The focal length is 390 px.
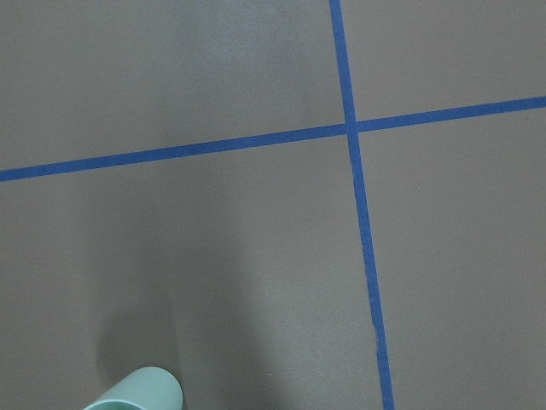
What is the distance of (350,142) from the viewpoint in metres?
0.358

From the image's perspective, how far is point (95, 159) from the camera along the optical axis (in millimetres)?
359

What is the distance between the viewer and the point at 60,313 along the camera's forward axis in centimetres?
35.9

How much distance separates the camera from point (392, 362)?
0.358 m

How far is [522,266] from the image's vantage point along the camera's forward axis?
1.172 ft

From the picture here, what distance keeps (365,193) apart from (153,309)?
220mm

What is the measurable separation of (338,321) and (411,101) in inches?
8.30

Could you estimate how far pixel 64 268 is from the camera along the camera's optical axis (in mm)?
359

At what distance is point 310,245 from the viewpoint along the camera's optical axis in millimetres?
358

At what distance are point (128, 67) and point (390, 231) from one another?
28.1 cm

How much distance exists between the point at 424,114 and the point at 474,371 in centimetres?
23.9

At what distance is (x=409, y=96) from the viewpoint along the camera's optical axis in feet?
1.171

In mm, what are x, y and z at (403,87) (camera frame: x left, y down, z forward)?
(-119, -105, 357)

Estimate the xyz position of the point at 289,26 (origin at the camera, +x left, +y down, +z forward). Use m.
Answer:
(-0.015, -0.161, 0.358)

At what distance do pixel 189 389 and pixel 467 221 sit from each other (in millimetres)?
295

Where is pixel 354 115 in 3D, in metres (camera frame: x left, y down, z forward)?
(-0.074, -0.080, 0.358)

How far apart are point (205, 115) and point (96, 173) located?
112 millimetres

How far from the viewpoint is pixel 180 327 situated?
0.359 meters
